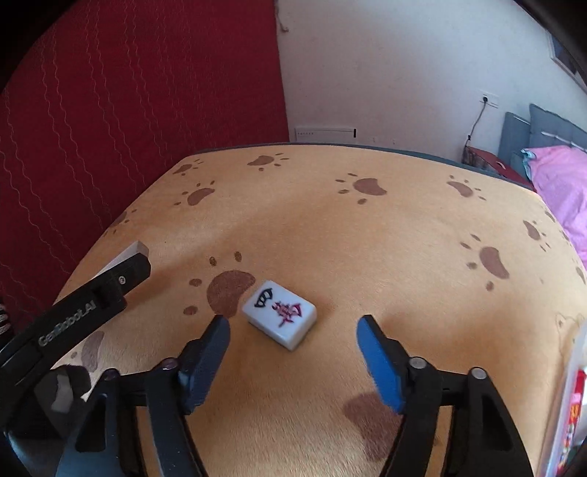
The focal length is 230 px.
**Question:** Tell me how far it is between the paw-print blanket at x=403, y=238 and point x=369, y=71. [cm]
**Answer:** 138.2 centimetres

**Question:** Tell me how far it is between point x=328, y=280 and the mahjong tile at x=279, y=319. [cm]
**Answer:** 5.4 centimetres

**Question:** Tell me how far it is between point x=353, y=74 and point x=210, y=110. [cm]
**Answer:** 102.0 centimetres

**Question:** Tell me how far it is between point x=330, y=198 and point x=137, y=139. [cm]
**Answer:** 37.9 centimetres

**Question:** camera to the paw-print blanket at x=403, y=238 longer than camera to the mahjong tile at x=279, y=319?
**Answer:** Yes

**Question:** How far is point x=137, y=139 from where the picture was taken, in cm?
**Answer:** 30.6 centimetres

